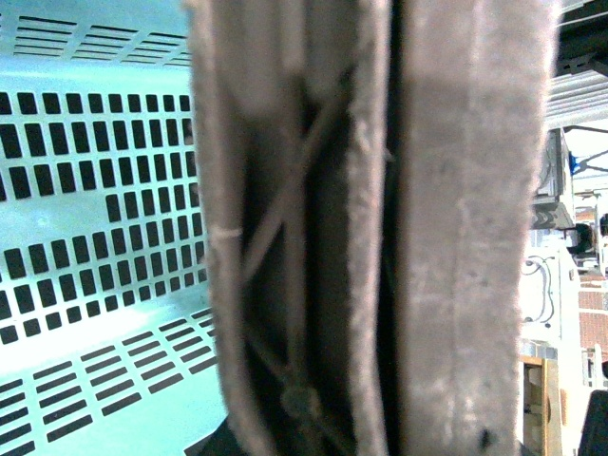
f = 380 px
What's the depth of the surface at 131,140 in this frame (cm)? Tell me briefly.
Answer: Measured from the camera, the surface at 131,140 is 28.0 cm away.
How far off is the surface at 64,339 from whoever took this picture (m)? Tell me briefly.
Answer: The surface at 64,339 has a depth from the camera of 0.273 m.
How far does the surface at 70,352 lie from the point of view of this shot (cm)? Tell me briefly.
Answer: Relative to the camera, the surface at 70,352 sits at a depth of 27.6 cm.
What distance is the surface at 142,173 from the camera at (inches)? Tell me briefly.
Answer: From the lens, the surface at 142,173 is about 11.5 in away.
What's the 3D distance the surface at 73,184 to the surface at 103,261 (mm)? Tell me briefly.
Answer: The surface at 73,184 and the surface at 103,261 sit about 60 mm from each other.
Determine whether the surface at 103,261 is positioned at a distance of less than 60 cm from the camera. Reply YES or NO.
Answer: YES
